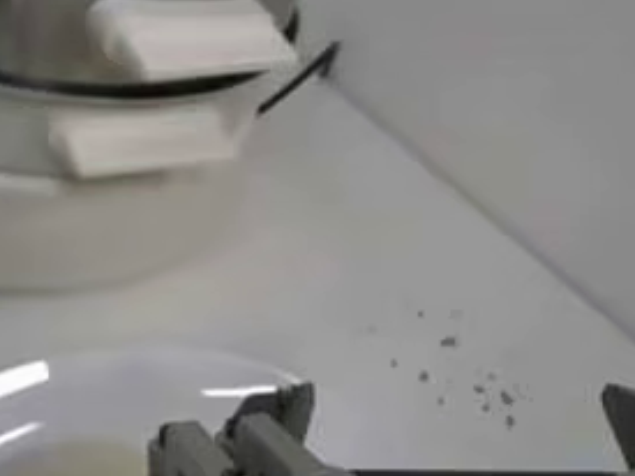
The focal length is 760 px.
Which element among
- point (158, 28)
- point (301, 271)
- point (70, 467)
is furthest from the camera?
point (301, 271)

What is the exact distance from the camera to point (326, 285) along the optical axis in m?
0.525

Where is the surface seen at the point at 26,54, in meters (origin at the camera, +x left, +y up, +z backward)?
(0.130, 0.083, -0.362)

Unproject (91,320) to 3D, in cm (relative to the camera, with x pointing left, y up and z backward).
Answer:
(12.6, -4.6, -45.3)

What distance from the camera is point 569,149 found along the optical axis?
1.918 ft

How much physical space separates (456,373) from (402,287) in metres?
0.077

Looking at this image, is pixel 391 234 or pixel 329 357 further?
pixel 391 234

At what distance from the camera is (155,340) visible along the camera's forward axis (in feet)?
1.480

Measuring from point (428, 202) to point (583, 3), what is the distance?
198mm

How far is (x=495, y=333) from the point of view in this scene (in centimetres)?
53.9

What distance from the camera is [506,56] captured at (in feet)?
1.979

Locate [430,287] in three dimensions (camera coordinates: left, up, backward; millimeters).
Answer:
(-85, -37, -555)

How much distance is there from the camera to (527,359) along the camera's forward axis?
1.744 feet

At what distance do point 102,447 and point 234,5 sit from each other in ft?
0.741

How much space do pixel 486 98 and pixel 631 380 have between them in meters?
0.261

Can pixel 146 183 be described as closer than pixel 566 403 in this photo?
Yes

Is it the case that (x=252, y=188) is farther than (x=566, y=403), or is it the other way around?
(x=252, y=188)

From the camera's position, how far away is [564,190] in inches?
23.61

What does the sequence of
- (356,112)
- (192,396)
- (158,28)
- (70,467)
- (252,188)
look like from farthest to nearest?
1. (356,112)
2. (252,188)
3. (192,396)
4. (70,467)
5. (158,28)

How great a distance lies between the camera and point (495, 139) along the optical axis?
643mm

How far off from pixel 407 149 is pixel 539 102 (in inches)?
5.01

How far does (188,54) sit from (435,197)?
32.6cm

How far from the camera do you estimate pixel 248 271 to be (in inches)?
20.28
